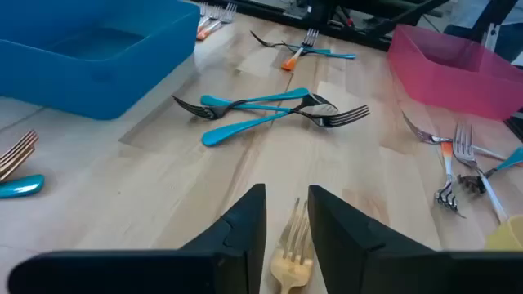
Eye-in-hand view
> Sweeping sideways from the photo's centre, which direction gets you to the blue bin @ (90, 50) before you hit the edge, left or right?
left
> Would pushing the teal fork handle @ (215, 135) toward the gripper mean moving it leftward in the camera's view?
no
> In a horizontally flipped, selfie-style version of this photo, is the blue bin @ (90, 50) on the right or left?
right
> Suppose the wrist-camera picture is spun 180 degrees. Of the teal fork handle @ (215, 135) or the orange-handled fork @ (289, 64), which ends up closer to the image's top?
the teal fork handle
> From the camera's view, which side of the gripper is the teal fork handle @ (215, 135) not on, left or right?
right
